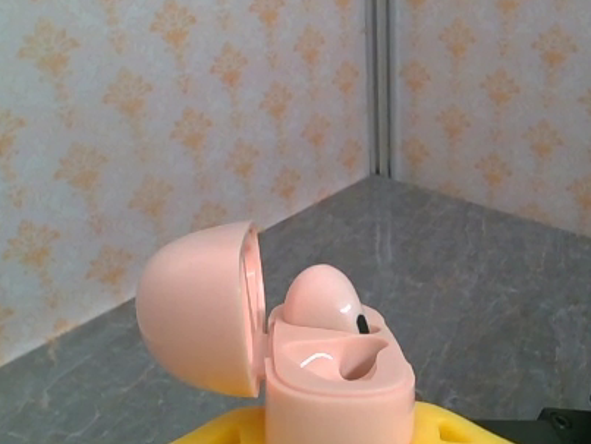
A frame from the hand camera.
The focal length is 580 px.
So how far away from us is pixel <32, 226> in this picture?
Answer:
Approximately 610 mm
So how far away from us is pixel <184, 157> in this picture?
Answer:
Approximately 717 mm
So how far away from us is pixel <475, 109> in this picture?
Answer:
Approximately 826 mm
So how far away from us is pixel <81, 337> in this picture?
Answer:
Approximately 625 mm
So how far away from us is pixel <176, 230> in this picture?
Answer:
Approximately 735 mm
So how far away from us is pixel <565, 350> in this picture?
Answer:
Approximately 536 mm
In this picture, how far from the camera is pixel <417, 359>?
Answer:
Approximately 546 mm
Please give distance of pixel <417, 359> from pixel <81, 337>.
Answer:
Approximately 353 mm
